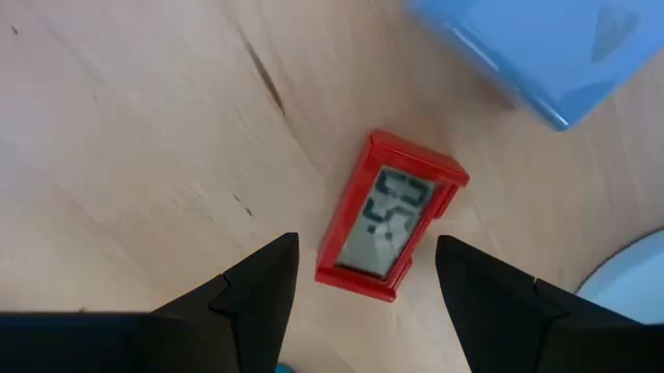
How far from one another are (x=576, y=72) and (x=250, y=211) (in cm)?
11.7

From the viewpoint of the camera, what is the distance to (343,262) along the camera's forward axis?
136 mm

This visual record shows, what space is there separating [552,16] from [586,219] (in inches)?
3.54

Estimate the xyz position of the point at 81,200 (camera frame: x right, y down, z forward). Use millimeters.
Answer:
(-104, 4, 136)

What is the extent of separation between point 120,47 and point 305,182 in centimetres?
7.7

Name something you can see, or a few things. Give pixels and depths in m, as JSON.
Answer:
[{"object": "red clock", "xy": [391, 217], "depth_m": 0.126}, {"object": "blue block", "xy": [529, 47], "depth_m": 0.087}]

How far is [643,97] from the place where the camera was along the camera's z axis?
11.3cm

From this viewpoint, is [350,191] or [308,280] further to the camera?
[308,280]

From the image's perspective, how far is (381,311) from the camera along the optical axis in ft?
0.525

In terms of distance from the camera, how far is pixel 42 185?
134 millimetres

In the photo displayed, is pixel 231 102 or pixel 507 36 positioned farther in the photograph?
pixel 231 102

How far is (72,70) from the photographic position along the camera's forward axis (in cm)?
11.3

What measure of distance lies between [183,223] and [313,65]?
0.276ft

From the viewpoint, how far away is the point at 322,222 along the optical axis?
13.8 cm

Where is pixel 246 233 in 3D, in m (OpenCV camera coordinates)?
(-0.037, 0.018, 0.142)

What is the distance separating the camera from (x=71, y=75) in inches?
4.49

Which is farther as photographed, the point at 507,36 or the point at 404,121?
the point at 404,121

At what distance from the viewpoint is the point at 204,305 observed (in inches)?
2.39
